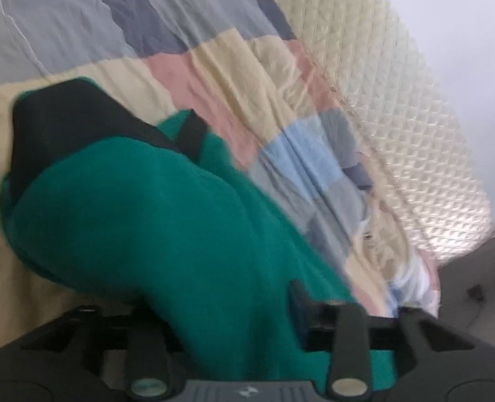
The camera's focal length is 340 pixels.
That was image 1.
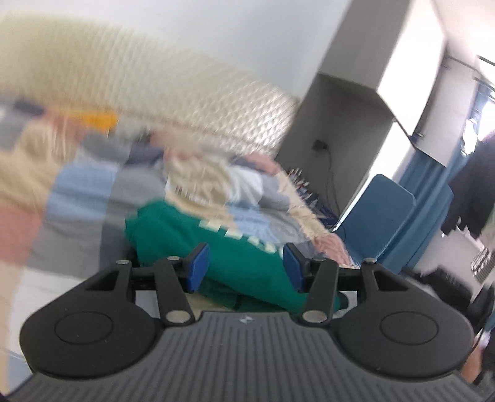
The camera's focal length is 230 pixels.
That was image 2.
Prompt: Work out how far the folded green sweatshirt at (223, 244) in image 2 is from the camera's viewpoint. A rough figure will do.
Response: 416 mm

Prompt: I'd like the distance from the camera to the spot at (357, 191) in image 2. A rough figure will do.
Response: 1468 mm

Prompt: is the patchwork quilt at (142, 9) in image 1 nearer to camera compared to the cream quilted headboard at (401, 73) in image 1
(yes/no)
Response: yes

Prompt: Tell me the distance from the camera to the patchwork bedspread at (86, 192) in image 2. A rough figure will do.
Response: 489 mm

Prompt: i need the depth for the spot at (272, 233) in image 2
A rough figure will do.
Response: 827 mm

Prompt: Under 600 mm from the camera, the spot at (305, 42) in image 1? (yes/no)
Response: no

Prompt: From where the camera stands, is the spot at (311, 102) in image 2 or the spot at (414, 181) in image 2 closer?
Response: the spot at (311, 102) in image 2

